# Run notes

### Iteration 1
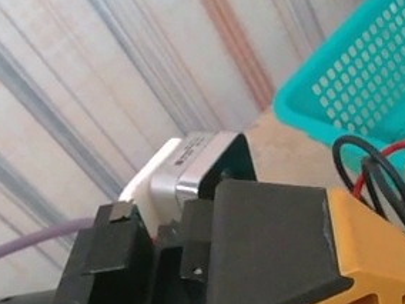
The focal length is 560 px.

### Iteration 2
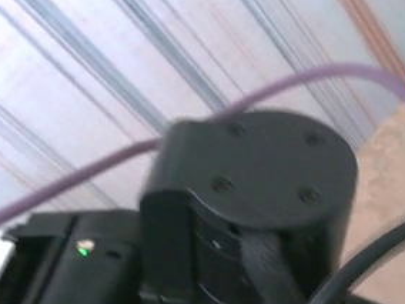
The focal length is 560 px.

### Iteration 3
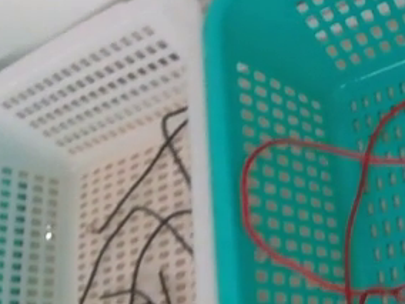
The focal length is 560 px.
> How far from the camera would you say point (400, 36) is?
35.7 cm
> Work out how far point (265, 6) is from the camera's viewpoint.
35.1 cm
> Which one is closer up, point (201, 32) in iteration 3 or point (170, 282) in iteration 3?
Point (201, 32) in iteration 3
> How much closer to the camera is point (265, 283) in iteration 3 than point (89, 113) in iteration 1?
33.4 cm
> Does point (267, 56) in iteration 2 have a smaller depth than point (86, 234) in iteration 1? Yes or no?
No
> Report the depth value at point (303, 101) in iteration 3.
37.7 cm
